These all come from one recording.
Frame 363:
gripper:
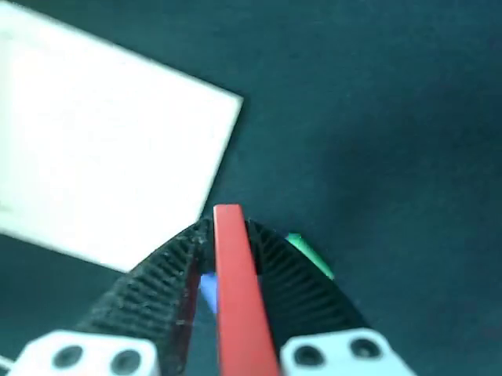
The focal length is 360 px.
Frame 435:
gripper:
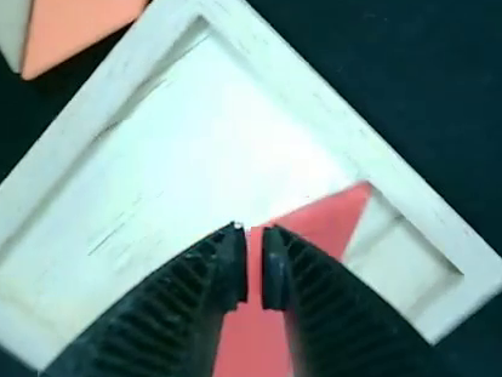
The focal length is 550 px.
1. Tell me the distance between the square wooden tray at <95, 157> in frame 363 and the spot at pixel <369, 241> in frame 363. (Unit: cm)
15.9 centimetres
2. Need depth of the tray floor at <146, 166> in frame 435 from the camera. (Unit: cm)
15.6 centimetres
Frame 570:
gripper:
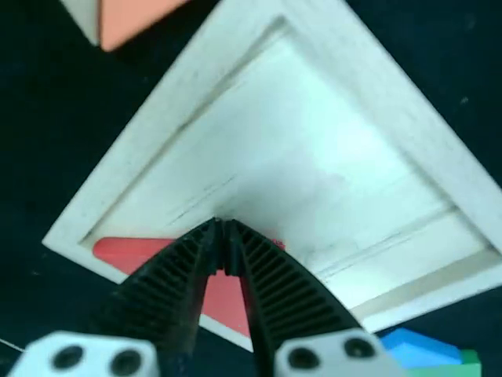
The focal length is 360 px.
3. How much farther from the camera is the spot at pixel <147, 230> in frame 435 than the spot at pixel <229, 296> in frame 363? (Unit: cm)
7.0 centimetres
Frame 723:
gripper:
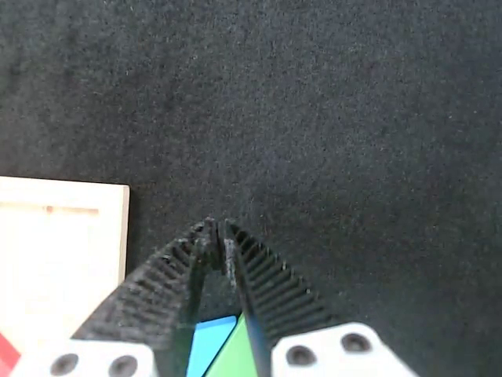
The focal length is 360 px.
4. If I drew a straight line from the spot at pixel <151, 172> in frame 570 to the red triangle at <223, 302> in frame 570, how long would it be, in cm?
6.9 centimetres
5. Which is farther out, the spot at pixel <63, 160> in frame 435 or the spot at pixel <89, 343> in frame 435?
the spot at pixel <63, 160> in frame 435
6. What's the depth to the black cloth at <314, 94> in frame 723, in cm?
15.7 centimetres
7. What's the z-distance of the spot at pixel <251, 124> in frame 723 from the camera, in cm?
15.7 centimetres
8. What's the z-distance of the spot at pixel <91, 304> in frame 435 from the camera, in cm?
17.0 centimetres
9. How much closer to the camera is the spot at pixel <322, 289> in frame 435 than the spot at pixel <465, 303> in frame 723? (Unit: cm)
4.8 centimetres
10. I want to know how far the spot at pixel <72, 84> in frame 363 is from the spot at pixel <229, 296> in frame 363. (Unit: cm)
13.6 centimetres
